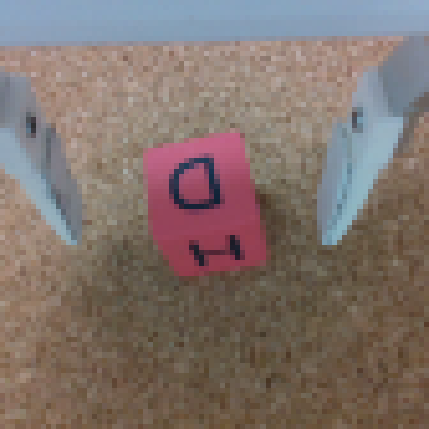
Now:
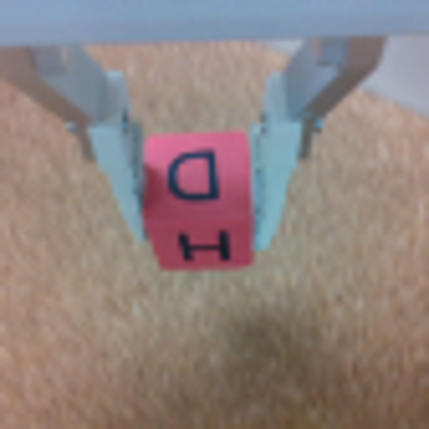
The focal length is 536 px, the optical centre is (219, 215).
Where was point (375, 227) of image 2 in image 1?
out of view
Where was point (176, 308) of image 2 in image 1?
hidden
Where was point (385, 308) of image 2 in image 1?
out of view
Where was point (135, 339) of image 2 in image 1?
[124, 210]
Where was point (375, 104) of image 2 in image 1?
out of view
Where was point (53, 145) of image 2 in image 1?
out of view
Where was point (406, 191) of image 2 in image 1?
out of view
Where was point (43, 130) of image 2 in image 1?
out of view
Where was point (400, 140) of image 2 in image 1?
out of view
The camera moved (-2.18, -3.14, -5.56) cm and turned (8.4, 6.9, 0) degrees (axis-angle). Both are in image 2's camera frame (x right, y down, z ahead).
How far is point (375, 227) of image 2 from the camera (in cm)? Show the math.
Same point in image 1: out of view, so can't triangulate
Estimated depth: about 28.5 cm
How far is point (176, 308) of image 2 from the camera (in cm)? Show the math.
Same point in image 1: hidden, so can't triangulate
Estimated depth: about 26.5 cm
